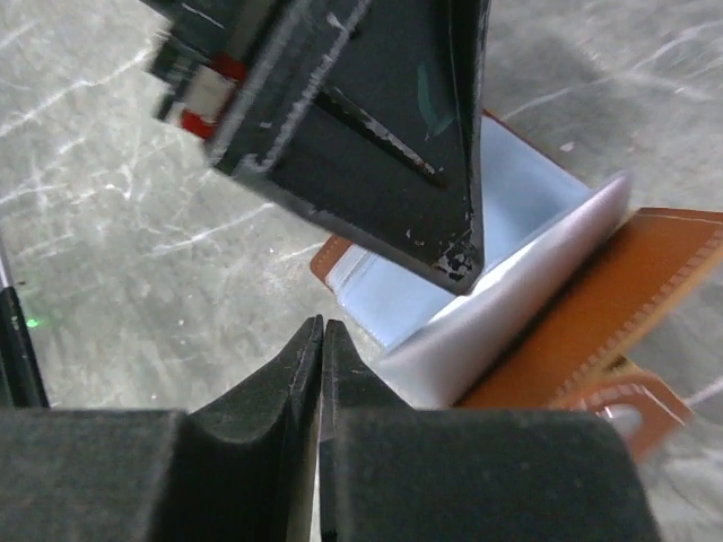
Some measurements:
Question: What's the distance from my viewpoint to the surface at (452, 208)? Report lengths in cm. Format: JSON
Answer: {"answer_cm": 12.8}

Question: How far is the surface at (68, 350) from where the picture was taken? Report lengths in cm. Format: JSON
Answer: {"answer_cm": 30.2}

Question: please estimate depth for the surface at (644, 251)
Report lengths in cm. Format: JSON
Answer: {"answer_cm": 14.7}

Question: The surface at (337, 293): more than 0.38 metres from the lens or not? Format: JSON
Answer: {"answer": false}

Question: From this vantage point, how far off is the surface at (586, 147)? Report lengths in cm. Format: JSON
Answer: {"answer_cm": 19.6}

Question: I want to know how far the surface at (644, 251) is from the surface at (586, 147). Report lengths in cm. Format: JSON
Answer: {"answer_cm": 6.6}

